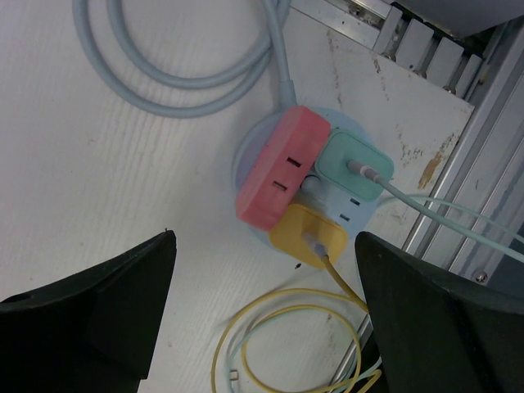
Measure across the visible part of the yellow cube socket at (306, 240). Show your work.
Real size ≈ 2.8 cm
Edges: (297, 258), (320, 215)
Apparent size = √((320 - 297)² + (258 - 215)²) = 49 px
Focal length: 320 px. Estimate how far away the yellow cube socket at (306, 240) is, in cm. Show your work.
Depth = focal length × real size / apparent size = 320 × 2.8 / 49 = 18.3 cm
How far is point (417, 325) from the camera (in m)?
0.088
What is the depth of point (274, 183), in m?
0.155
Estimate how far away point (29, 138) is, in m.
0.206
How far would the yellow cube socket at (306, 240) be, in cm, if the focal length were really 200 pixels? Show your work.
Depth = focal length × real size / apparent size = 200 × 2.8 / 49 = 11.4 cm
